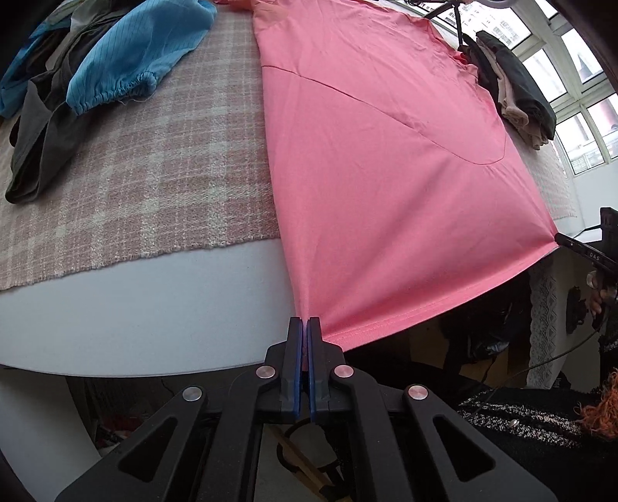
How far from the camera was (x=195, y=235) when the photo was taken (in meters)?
0.158

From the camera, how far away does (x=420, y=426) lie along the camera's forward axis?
0.051 m

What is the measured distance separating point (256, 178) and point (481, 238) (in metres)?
0.250

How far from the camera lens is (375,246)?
0.183 meters

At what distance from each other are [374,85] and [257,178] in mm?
203

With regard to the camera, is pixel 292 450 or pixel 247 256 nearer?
pixel 247 256

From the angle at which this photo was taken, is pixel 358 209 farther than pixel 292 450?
No

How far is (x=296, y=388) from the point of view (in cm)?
7.6

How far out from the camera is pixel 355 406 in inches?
2.45

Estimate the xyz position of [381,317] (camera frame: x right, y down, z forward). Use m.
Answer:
(0.057, 0.043, 0.169)

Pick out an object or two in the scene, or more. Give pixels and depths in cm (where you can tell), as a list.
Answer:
- blue garment (128, 58)
- pink T-shirt (386, 155): 20.8 cm
- white table (155, 309): 14.4 cm

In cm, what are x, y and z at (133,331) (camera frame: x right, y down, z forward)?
(-12.7, 5.3, 13.7)

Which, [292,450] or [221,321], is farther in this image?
[292,450]

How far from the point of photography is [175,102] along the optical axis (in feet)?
0.543

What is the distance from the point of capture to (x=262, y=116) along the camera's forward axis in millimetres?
184

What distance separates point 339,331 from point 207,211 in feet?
0.417

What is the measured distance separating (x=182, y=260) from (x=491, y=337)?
1065mm

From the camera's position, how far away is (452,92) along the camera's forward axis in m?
0.287
